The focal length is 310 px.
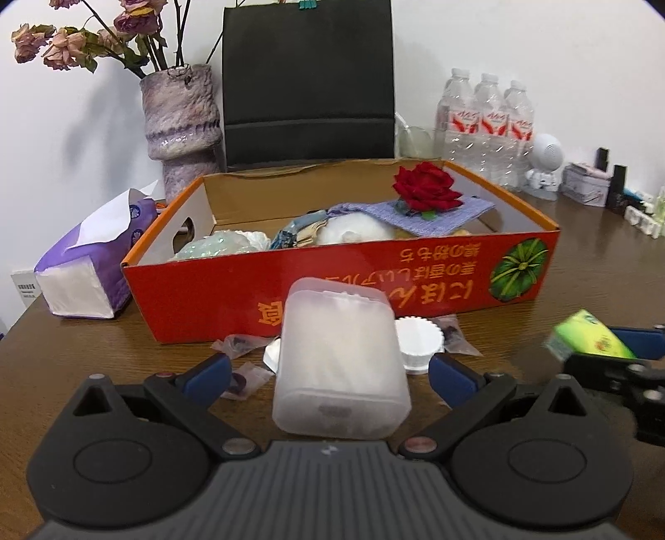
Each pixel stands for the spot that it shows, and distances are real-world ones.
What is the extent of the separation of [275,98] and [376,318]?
378 millimetres

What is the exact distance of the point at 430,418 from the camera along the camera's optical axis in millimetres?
157

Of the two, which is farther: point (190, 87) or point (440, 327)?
point (190, 87)

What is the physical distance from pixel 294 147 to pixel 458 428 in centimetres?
44.1

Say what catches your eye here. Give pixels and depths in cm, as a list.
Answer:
- white ribbed cap (418, 345): 18.5 cm
- black paper bag (307, 83): 38.3 cm
- frosted plastic case (340, 365): 13.3 cm
- purple tissue pack (91, 265): 20.2 cm
- red cardboard box (416, 273): 20.0 cm
- green tissue pack (589, 339): 12.7 cm

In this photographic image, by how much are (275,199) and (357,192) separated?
107 mm

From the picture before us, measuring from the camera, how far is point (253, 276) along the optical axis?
184 mm

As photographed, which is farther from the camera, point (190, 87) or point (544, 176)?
point (544, 176)

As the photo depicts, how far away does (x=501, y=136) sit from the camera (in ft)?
1.520

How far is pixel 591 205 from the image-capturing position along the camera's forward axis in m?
0.498

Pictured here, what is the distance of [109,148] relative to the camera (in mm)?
507

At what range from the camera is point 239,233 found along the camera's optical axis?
263 millimetres

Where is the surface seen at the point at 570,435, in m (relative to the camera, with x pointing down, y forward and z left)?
(0.036, 0.049, -0.056)

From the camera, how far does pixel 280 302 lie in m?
0.199

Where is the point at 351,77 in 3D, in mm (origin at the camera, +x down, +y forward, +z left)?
(-288, 375, -30)

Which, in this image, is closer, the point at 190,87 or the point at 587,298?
the point at 587,298

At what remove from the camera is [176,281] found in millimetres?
179

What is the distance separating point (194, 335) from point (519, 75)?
0.694 m
